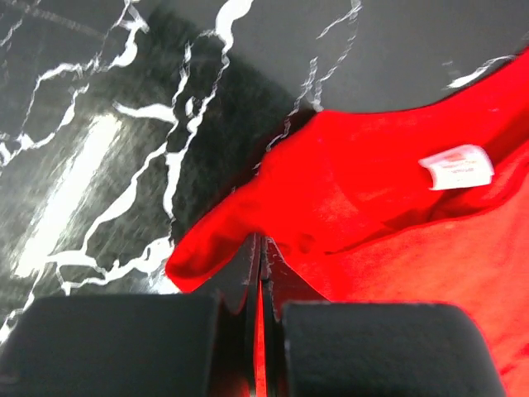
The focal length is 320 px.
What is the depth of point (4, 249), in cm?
13.4
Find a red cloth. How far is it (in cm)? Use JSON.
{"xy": [345, 203], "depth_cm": 15.0}
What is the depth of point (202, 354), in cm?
3.3
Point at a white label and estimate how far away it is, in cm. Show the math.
Position in the image: (464, 165)
Endpoints: (431, 175), (489, 161)
Size in pixels = √((489 - 431)² + (175 - 161)²) = 60 px
Physical size ≈ 2.7 cm
Distance from the camera = focal length · physical size / size in pixels = 320 · 2.7 / 60 = 14.4 cm
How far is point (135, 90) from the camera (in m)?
0.125
